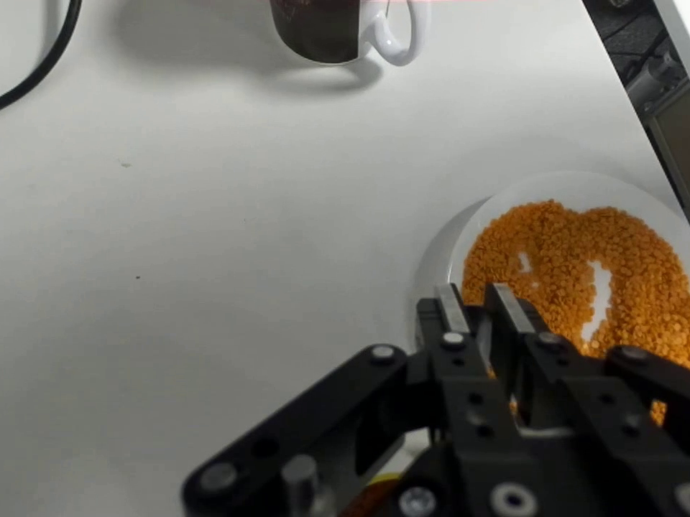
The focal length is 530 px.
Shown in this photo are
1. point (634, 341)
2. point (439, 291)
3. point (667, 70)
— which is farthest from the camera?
point (667, 70)

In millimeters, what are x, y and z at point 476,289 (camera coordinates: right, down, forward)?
(82, 19, 317)

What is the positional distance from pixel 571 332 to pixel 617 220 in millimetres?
86

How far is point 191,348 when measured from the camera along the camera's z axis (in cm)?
32.7

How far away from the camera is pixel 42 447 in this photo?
315 mm

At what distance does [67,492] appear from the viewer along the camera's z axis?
30.9 cm

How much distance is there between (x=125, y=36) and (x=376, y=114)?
0.620 feet

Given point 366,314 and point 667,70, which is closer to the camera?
point 366,314

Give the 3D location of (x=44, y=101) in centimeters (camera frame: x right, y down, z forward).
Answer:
(-20.5, -10.8, 37.3)

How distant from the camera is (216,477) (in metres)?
0.08

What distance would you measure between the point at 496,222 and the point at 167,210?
21.5 cm

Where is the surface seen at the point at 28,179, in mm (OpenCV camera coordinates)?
(-207, -52, 358)

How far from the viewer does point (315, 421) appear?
97 millimetres

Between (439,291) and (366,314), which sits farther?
(366,314)

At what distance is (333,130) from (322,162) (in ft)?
0.09

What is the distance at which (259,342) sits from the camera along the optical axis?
32.7 centimetres

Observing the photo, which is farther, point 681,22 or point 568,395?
point 681,22

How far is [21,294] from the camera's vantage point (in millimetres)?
338

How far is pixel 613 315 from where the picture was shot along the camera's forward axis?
1.054 ft

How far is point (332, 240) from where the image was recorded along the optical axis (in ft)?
1.13

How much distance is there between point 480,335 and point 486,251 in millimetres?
186

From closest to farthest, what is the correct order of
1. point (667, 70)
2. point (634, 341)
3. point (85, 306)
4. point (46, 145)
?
point (634, 341), point (85, 306), point (46, 145), point (667, 70)

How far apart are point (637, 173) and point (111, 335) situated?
1.224ft
